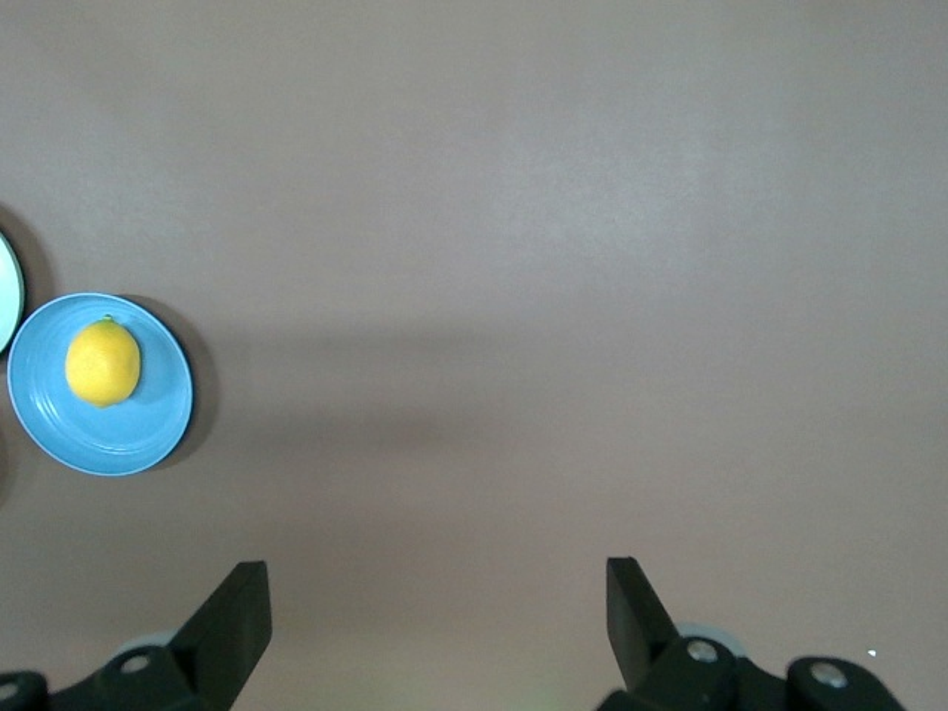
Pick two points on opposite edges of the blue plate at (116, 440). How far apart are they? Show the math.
Real span ≈ 19.7 cm
Edges: (99, 294), (99, 474)
Apparent span = 474 - 294 = 180 px
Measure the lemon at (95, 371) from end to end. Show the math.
Real span ≈ 7.5 cm
Edges: (74, 393), (131, 336)
Apparent span = √((131 - 74)² + (393 - 336)²) = 81 px
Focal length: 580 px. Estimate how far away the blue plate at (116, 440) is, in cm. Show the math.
Distance = focal length × real span / apparent span = 580 × 19.7 / 180 = 63.5 cm
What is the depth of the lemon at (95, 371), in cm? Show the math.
Distance = focal length × real span / apparent span = 580 × 7.5 / 81 = 53.7 cm
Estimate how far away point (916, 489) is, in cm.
60.8
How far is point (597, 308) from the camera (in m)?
0.589
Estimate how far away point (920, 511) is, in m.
0.612
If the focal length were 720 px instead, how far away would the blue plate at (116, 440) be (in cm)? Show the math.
Distance = focal length × real span / apparent span = 720 × 19.7 / 180 = 78.8 cm
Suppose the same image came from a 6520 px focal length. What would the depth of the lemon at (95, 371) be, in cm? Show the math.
Distance = focal length × real span / apparent span = 6520 × 7.5 / 81 = 603.7 cm
